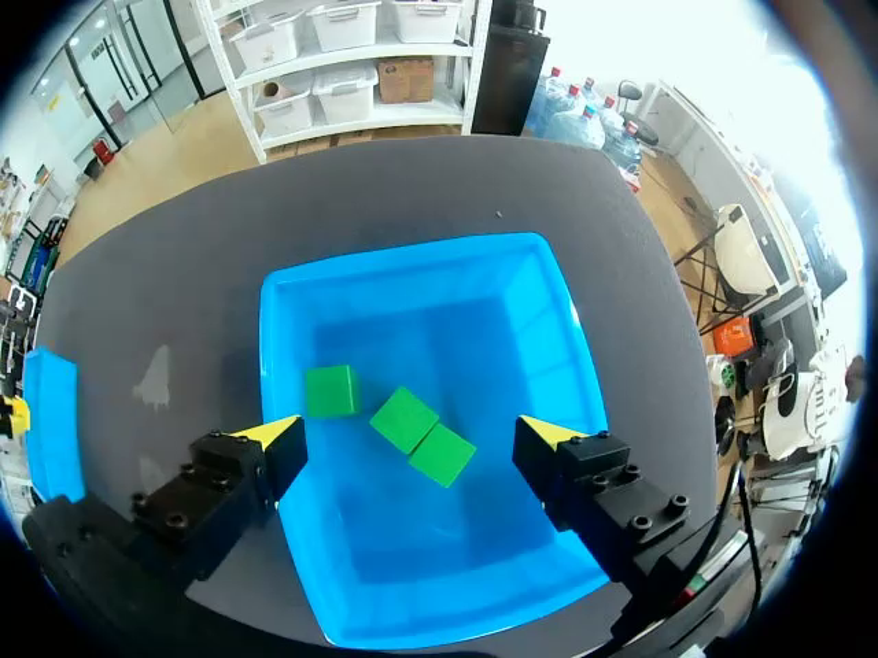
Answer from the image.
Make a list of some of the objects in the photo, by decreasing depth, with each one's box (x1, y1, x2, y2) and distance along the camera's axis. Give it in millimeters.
1. white metal shelf: [259, 88, 464, 149]; 1175 mm
2. large water bottle: [524, 67, 562, 132]; 1102 mm
3. cardboard box: [379, 58, 434, 104]; 1046 mm
4. white storage bin: [255, 71, 313, 136]; 989 mm
5. large water bottle: [535, 85, 580, 137]; 987 mm
6. white storage bin: [313, 63, 379, 123]; 962 mm
7. large water bottle: [545, 104, 605, 149]; 903 mm
8. large water bottle: [602, 121, 642, 174]; 889 mm
9. large water bottle: [598, 96, 624, 136]; 889 mm
10. blue plastic tray: [259, 233, 608, 648]; 207 mm
11. green cube: [306, 365, 359, 418]; 173 mm
12. green cube: [369, 387, 439, 455]; 155 mm
13. green cube: [409, 424, 476, 488]; 150 mm

